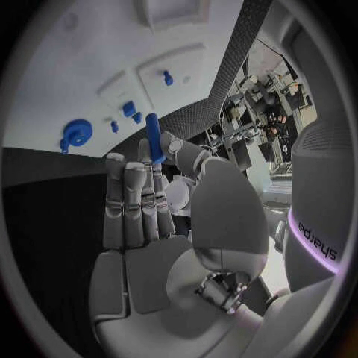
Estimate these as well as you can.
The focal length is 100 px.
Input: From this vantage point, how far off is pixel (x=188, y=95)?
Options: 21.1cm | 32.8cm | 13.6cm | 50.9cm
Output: 21.1cm
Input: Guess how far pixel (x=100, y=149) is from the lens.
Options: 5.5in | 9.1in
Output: 9.1in
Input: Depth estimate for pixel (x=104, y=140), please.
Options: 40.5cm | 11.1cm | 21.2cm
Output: 21.2cm
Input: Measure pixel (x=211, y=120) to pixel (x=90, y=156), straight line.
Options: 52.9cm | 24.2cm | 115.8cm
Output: 52.9cm
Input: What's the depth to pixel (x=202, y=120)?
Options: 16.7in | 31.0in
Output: 16.7in
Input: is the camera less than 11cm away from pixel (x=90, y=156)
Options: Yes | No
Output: No
